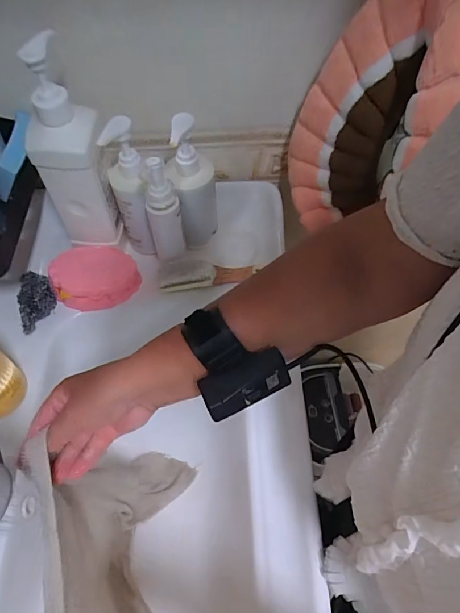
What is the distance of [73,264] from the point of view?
1.882 ft

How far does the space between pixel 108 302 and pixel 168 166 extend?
21.0cm

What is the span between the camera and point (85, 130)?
499 mm

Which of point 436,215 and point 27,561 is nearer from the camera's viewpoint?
point 436,215

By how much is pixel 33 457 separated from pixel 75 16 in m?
0.53

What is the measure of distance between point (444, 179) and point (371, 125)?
1.079 feet

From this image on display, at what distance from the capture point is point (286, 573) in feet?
1.28

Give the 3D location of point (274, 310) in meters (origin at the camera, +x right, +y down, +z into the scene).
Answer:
(0.036, 0.005, 0.334)

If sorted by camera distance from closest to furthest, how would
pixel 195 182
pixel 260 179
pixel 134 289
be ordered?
pixel 195 182 < pixel 134 289 < pixel 260 179

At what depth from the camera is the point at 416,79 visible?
446 millimetres

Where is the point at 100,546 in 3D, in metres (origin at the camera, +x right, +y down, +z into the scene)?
(-0.175, 0.324, 0.502)

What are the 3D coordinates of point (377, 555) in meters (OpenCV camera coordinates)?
(0.099, 0.170, 0.258)

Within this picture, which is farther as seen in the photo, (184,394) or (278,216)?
(278,216)

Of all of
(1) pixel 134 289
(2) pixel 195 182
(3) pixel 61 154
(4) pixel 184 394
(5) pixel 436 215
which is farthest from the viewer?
(1) pixel 134 289

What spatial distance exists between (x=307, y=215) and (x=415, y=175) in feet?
1.34

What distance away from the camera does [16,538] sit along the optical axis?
1.483ft

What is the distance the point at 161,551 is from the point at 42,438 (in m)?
0.29

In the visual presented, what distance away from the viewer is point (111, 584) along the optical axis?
18.96 inches

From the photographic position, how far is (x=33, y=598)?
1.390 feet

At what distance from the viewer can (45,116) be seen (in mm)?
473

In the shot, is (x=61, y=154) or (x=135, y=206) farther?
(x=135, y=206)

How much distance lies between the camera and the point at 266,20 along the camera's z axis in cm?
53.2

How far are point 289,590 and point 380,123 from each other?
542mm
